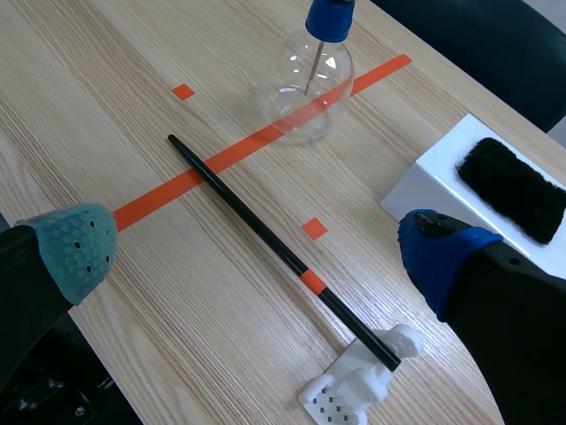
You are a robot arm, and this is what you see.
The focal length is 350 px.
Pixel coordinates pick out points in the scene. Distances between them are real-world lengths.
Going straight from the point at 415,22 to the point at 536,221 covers 445 mm.
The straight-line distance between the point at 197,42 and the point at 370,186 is 283 mm.
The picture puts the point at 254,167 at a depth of 361 mm.
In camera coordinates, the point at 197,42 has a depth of 437 mm.
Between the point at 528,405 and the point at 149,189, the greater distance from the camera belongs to the point at 149,189.
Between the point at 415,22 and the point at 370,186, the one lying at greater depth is the point at 415,22.
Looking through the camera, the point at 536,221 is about 290 mm away.
